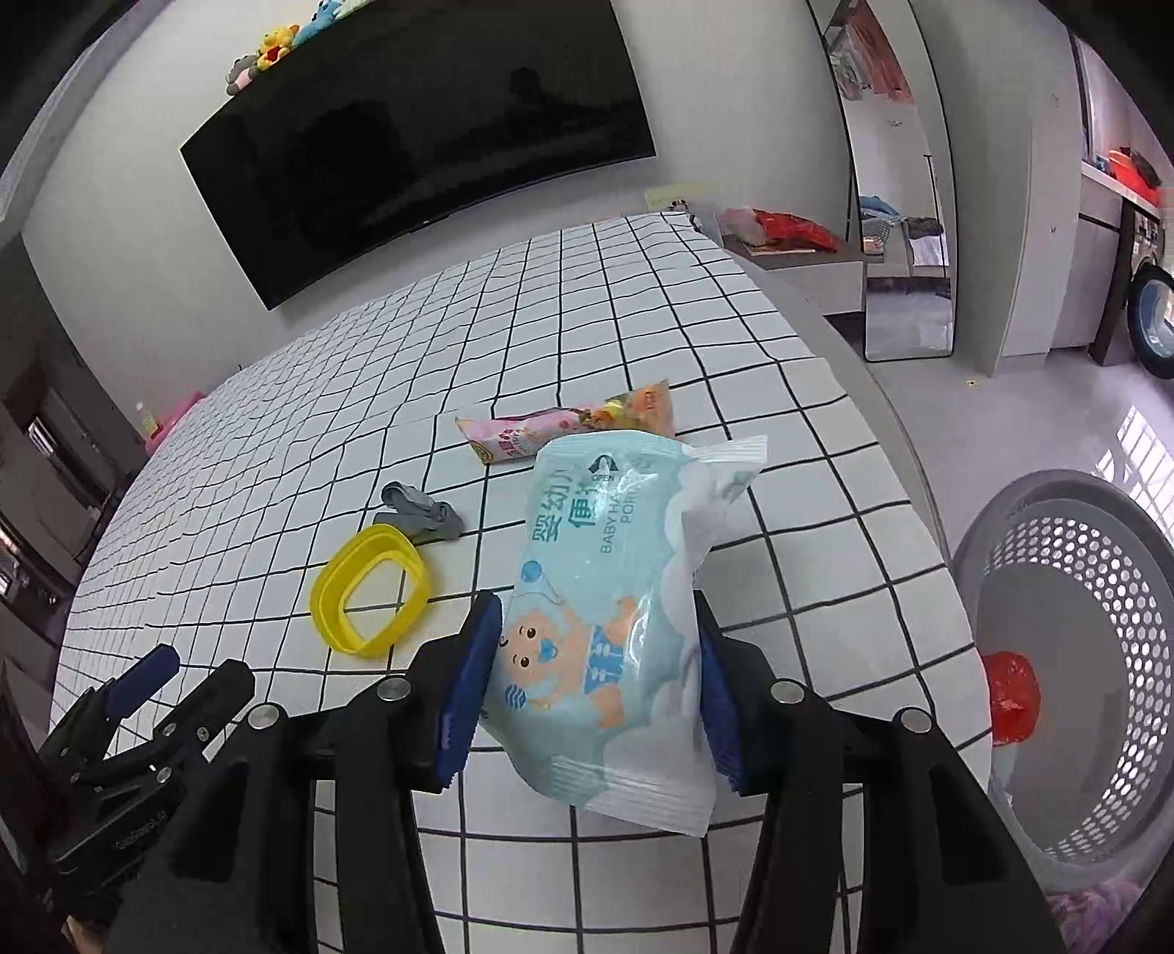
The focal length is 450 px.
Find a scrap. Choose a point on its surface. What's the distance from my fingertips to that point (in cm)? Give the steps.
Where the fingertips would meet: pixel (593, 625), depth ≈ 12.9 cm
Scrap: pixel (426, 511), depth ≈ 24.5 cm
Forward = object depth - fingertip depth = 24.5 - 12.9 = 11.6 cm
Right of the fingertips ≈ -9.4 cm
Down from the fingertips ≈ -3.1 cm
Distance = sqrt(forward^2 + right^2 + down^2) = sqrt(11.6^2 + (-9.4)^2 + (-3.1)^2) = 15.2 cm
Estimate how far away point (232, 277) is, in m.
1.135
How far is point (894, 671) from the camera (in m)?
0.136
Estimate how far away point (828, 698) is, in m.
0.140
